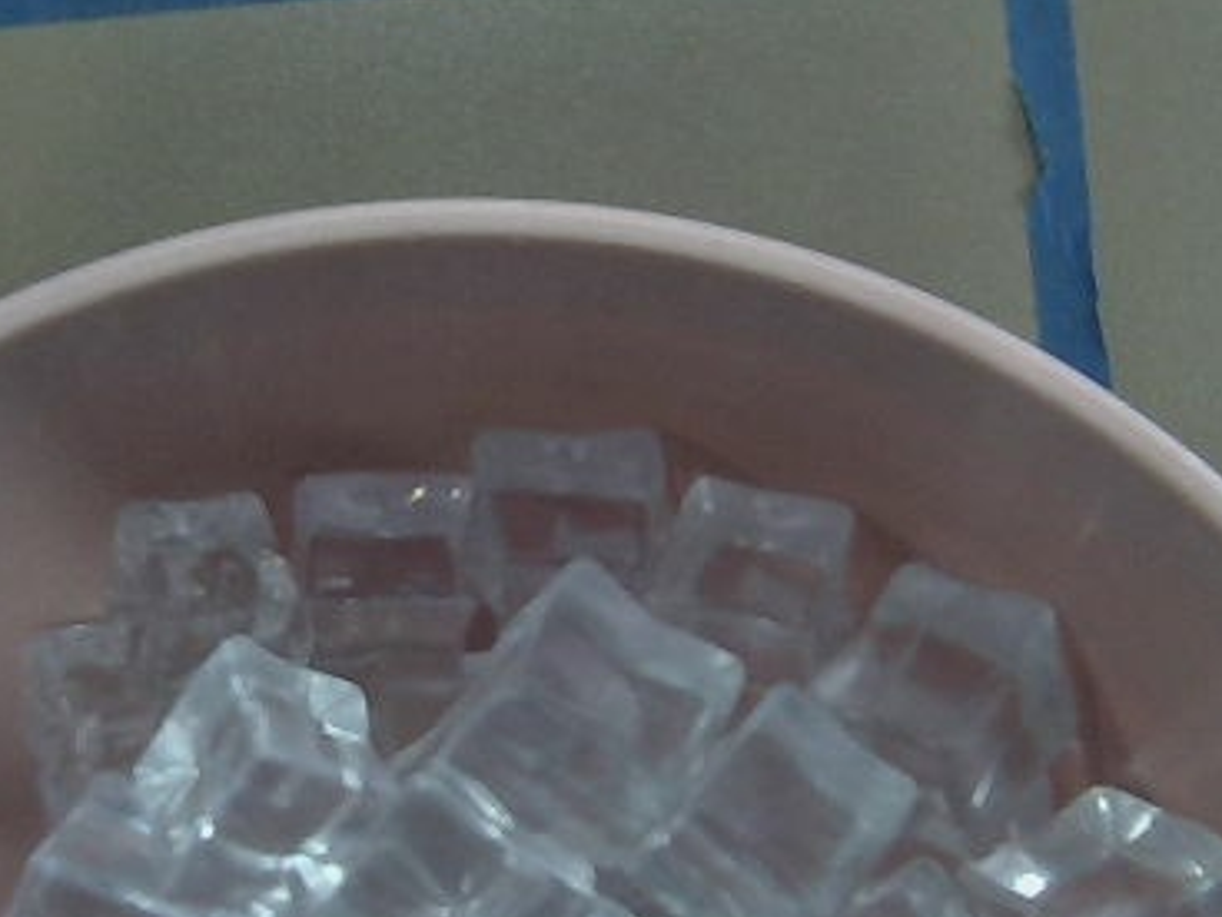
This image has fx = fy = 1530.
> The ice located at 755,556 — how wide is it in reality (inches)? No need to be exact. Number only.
1
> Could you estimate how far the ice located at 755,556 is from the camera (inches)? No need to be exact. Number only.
7
